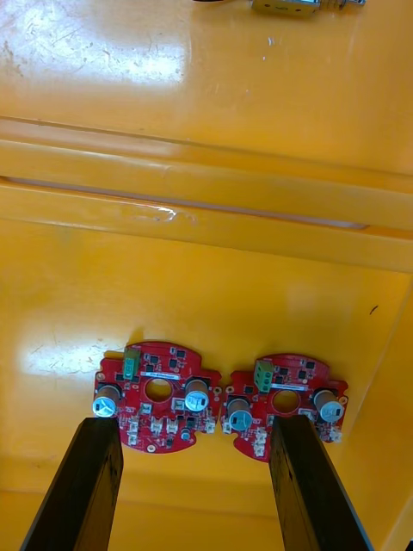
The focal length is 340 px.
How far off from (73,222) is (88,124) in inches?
3.02

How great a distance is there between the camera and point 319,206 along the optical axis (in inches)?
5.35

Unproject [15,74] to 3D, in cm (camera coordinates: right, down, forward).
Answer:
(-9.7, -10.3, 17.8)

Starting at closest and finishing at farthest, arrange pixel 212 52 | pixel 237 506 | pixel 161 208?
pixel 161 208
pixel 212 52
pixel 237 506

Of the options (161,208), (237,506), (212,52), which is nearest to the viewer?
(161,208)

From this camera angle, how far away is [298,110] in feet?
0.597

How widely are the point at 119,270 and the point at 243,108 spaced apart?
0.121 meters

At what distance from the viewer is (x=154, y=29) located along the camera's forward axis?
16.9 centimetres

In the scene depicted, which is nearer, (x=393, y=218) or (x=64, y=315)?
(x=393, y=218)

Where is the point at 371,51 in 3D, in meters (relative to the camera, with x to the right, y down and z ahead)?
(0.089, -0.111, 0.171)

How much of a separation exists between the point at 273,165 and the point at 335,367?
0.150 meters

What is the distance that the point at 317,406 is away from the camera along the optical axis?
0.772ft

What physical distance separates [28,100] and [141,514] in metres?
0.333

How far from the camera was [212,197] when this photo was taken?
135 millimetres

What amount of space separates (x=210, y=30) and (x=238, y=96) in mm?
34

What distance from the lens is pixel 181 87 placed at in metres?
0.179

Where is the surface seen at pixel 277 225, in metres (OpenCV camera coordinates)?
(0.032, -0.017, 0.138)

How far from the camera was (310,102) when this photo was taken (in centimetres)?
18.0

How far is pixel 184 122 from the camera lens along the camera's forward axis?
0.185 meters

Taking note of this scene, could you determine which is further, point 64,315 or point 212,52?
point 64,315

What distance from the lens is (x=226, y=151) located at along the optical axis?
0.189 m

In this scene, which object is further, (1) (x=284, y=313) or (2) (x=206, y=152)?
(1) (x=284, y=313)

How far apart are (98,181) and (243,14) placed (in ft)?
0.380
